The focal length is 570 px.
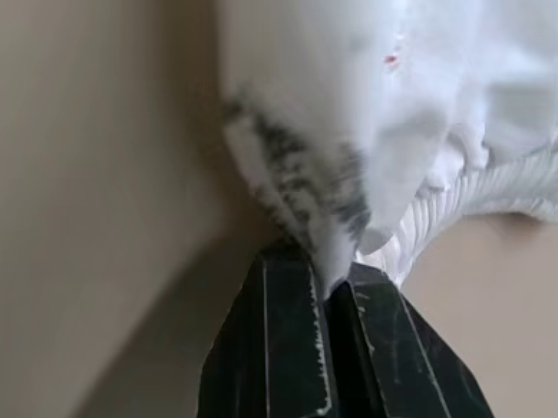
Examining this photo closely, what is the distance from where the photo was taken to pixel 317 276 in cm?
7.3

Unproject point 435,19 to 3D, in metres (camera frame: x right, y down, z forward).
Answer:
(0.021, -0.025, 0.077)

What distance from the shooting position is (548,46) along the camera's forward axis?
97 mm

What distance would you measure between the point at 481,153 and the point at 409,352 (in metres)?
0.06

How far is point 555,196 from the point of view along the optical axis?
0.14m

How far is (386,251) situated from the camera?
98mm

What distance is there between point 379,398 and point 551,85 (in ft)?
0.23

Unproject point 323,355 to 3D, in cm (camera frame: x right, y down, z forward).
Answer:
(0.5, 1.6, 6.2)

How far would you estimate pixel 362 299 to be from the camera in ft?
0.23

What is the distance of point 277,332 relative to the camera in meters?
0.06

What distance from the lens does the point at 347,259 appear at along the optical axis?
0.07 m

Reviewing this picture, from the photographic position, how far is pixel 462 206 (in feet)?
0.40

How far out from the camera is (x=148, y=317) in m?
0.08

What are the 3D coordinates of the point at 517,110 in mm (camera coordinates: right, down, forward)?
(44, -18, 105)
